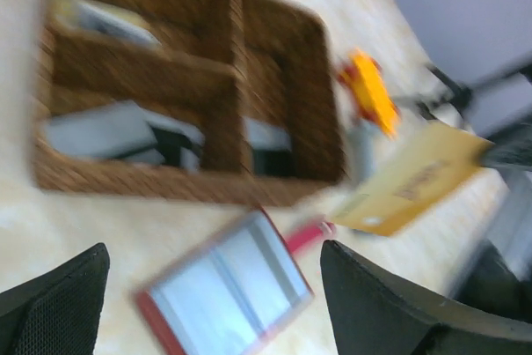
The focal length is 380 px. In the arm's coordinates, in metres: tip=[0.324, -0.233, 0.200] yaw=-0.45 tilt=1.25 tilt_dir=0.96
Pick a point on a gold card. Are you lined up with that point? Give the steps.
Gold card: at (432, 166)
Going straight down, the gripper lands at: (116, 292)
Error right in the image ≈ 0.115 m
Error up in the image ≈ 0.052 m
Image right, in the arm's axes = (cos(yaw), sin(yaw)) = (cos(-0.45), sin(-0.45)) = (0.900, -0.435)
Image up, in the arm's axes = (-sin(yaw), cos(yaw)) = (0.435, 0.900)
Move = error right * image right + error up * image up = 0.115 * (0.900, -0.435) + 0.052 * (0.435, 0.900) = (0.126, -0.003) m
Target = tip + move = (0.324, -0.233) + (0.126, -0.003) = (0.450, -0.236) m
Distance to move = sqrt(0.126^2 + (-0.003)^2) = 0.126 m
Lined up (within 0.02 m)? 0.126 >= 0.02, so no
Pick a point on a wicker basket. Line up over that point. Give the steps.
Wicker basket: at (240, 64)
Going straight down, the gripper lands at: (116, 292)
Error right in the image ≈ 0.067 m
Error up in the image ≈ 0.182 m
Image right, in the arm's axes = (cos(yaw), sin(yaw)) = (cos(-0.45), sin(-0.45)) = (0.900, -0.435)
Image up, in the arm's axes = (-sin(yaw), cos(yaw)) = (0.435, 0.900)
Move = error right * image right + error up * image up = 0.067 * (0.900, -0.435) + 0.182 * (0.435, 0.900) = (0.139, 0.135) m
Target = tip + move = (0.324, -0.233) + (0.139, 0.135) = (0.463, -0.098) m
Distance to move = sqrt(0.139^2 + 0.135^2) = 0.194 m
Lined up before moving (within 0.02 m)? 0.194 >= 0.02, so no
